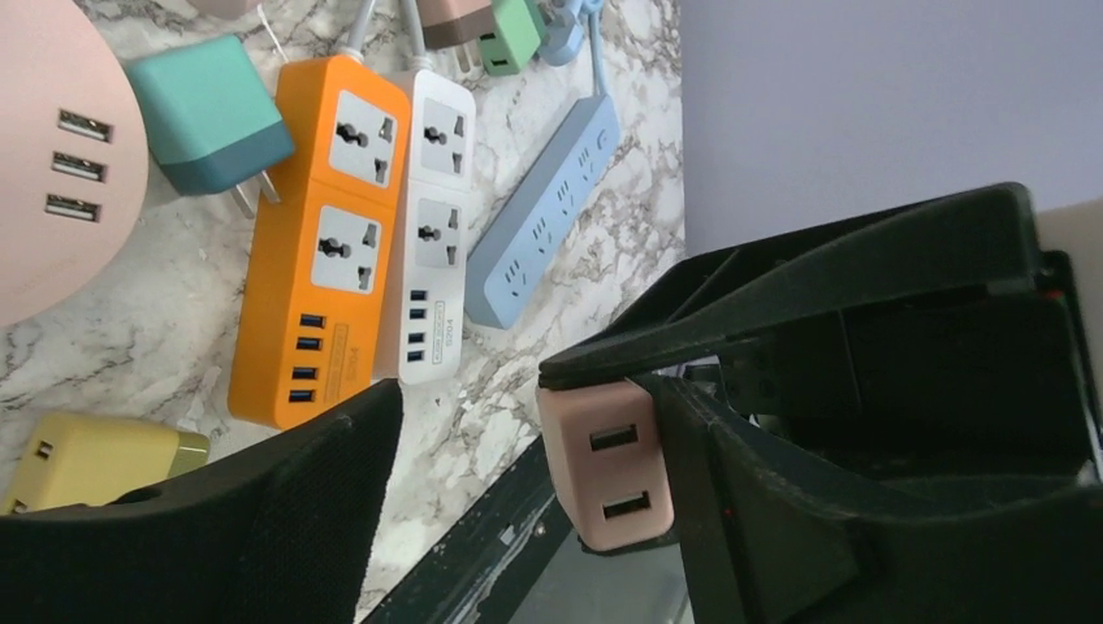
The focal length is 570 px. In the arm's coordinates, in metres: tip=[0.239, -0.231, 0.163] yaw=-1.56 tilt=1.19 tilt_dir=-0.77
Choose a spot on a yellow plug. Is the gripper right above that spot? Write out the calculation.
Yellow plug: pixel (94, 455)
Where the gripper would land: (529, 388)
Error right in the image ≈ -0.047 m
Error up in the image ≈ -0.027 m
Image right, in the arm's axes = (cos(yaw), sin(yaw)) = (cos(-1.56), sin(-1.56)) = (0.011, -1.000)
Image up, in the arm's axes = (-sin(yaw), cos(yaw)) = (1.000, 0.011)
Move = error right × image right + error up × image up = -0.047 × (0.011, -1.000) + (-0.027) × (1.000, 0.011) = (-0.028, 0.047) m
Target = tip + move = (0.239, -0.231) + (-0.028, 0.047) = (0.211, -0.184) m
Length of the move = √((-0.028)² + 0.047²) = 0.055 m
Lined up (within 0.02 m)? 0.055 ≥ 0.02, so no
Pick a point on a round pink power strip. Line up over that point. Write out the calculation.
Round pink power strip: pixel (74, 155)
Where the gripper would land: (529, 388)
Error right in the image ≈ -0.045 m
Error up in the image ≈ 0.062 m
Image right, in the arm's axes = (cos(yaw), sin(yaw)) = (cos(-1.56), sin(-1.56)) = (0.011, -1.000)
Image up, in the arm's axes = (-sin(yaw), cos(yaw)) = (1.000, 0.011)
Move = error right × image right + error up × image up = -0.045 × (0.011, -1.000) + 0.062 × (1.000, 0.011) = (0.062, 0.046) m
Target = tip + move = (0.239, -0.231) + (0.062, 0.046) = (0.301, -0.185) m
Length of the move = √(0.062² + 0.046²) = 0.077 m
Lined up before moving (within 0.02 m)? 0.077 ≥ 0.02, so no
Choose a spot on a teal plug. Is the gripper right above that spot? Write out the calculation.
Teal plug: pixel (216, 130)
Where the gripper would land: (529, 388)
Error right in the image ≈ -0.003 m
Error up in the image ≈ 0.076 m
Image right, in the arm's axes = (cos(yaw), sin(yaw)) = (cos(-1.56), sin(-1.56)) = (0.011, -1.000)
Image up, in the arm's axes = (-sin(yaw), cos(yaw)) = (1.000, 0.011)
Move = error right × image right + error up × image up = -0.003 × (0.011, -1.000) + 0.076 × (1.000, 0.011) = (0.076, 0.004) m
Target = tip + move = (0.239, -0.231) + (0.076, 0.004) = (0.315, -0.227) m
Length of the move = √(0.076² + 0.004²) = 0.076 m
Lined up (within 0.02 m)? 0.076 ≥ 0.02, so no
